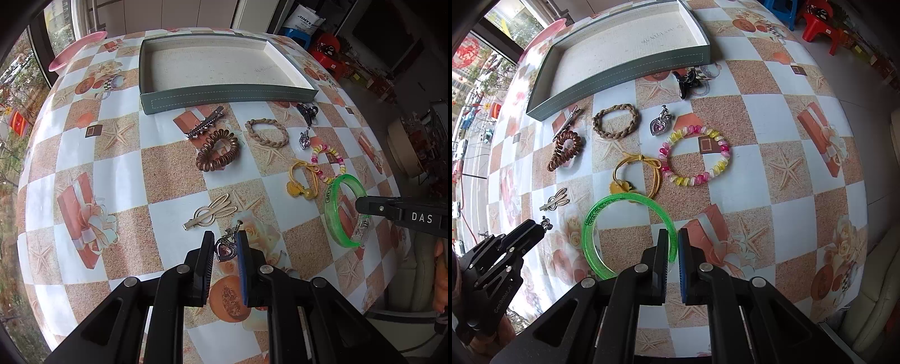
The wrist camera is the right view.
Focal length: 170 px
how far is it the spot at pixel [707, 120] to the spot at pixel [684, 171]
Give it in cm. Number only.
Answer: 6.4
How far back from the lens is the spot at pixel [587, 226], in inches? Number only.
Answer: 5.2
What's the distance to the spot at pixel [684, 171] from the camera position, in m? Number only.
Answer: 0.174
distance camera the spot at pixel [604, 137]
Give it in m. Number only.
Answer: 0.187
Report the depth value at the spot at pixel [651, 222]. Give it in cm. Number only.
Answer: 17.4
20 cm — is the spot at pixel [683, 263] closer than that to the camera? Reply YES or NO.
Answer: YES
